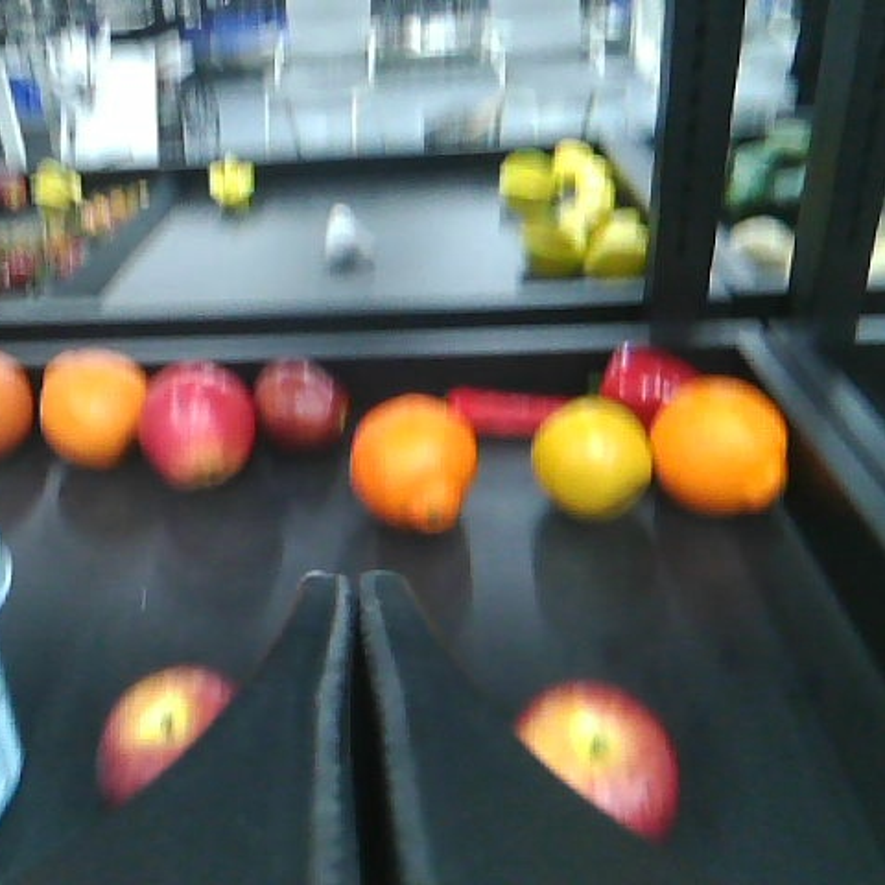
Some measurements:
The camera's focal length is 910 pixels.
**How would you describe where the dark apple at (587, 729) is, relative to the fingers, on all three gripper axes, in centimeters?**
Estimate: 10.4 cm right, 21.0 cm down and 23.2 cm forward.

